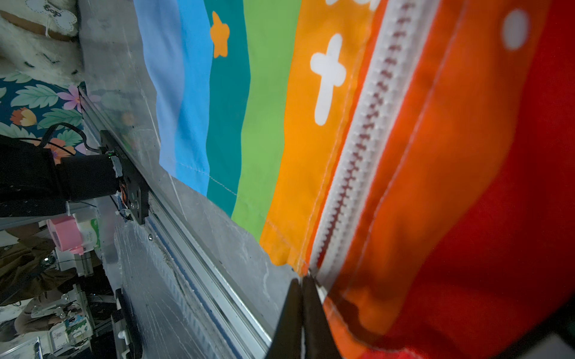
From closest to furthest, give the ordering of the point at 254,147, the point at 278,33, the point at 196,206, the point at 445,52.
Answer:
1. the point at 445,52
2. the point at 278,33
3. the point at 254,147
4. the point at 196,206

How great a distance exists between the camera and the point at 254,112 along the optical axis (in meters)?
0.113

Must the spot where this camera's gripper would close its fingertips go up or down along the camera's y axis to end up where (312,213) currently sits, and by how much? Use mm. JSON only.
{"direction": "up", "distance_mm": 33}

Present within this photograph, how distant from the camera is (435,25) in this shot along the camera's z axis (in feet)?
0.183

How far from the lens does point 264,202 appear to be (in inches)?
4.91

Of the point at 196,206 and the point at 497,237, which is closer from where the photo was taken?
the point at 497,237

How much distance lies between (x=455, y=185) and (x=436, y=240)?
0.87 inches

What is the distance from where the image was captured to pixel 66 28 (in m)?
0.365

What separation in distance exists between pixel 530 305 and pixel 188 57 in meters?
0.209

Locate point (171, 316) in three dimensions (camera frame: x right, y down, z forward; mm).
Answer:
(-187, 201, 309)

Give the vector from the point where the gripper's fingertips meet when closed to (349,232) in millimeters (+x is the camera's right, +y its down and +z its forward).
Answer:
(26, -26, -2)

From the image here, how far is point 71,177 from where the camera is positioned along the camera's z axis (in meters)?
0.282

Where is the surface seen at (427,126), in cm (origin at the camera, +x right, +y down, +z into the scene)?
(4.2, -1.5, 6.3)

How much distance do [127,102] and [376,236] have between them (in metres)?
0.357

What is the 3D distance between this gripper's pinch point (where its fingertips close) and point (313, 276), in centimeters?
1.5

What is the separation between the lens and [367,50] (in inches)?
2.69

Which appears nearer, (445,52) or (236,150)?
(445,52)

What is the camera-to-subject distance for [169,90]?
0.169 meters

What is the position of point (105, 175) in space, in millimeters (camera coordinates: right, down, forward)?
(-288, -1, 309)

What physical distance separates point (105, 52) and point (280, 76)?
1.232ft

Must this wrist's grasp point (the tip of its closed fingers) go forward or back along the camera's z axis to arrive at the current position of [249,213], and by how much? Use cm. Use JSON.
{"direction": "forward", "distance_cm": 4.4}

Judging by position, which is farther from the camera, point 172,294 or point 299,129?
point 172,294

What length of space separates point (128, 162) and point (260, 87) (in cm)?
31.2

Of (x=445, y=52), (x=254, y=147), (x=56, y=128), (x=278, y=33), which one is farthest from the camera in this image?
(x=56, y=128)

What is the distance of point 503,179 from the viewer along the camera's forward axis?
2.37 inches

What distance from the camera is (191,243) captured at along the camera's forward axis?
0.739 ft
